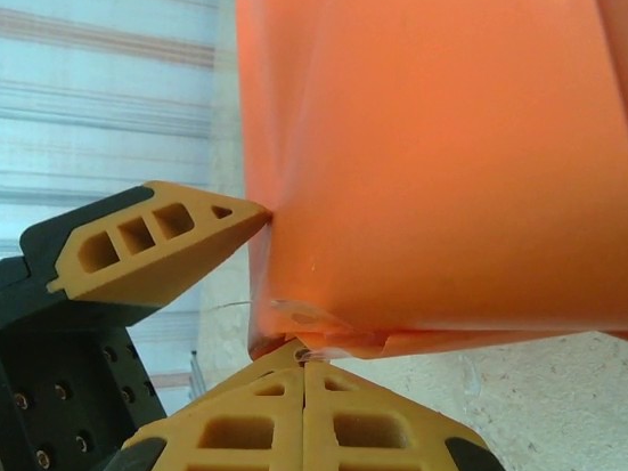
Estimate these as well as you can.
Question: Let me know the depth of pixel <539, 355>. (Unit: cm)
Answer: roughly 13.6 cm

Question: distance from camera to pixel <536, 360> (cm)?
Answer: roughly 13.7 cm

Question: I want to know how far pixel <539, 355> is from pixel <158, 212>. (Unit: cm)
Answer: roughly 12.4 cm

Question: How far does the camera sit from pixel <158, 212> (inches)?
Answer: roughly 5.4 in

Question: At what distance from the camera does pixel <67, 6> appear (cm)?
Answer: roughly 57.7 cm

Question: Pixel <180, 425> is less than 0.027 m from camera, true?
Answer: no

